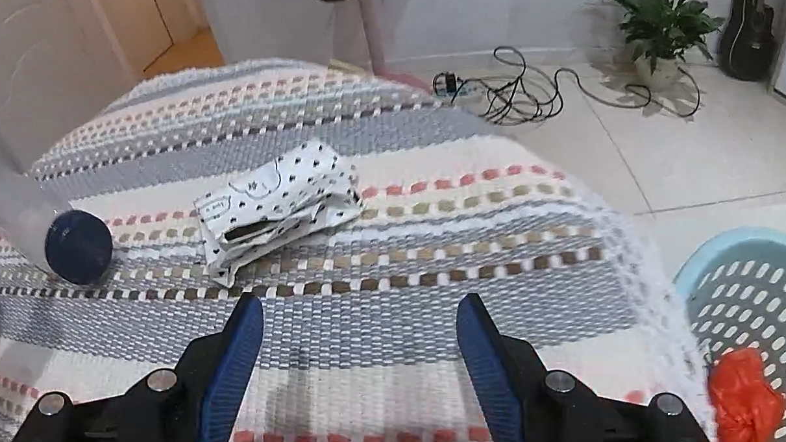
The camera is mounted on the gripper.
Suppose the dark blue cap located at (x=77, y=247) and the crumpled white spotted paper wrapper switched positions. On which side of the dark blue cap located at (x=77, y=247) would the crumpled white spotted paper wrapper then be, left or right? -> left
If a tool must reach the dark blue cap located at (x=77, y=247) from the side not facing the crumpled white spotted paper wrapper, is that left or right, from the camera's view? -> left
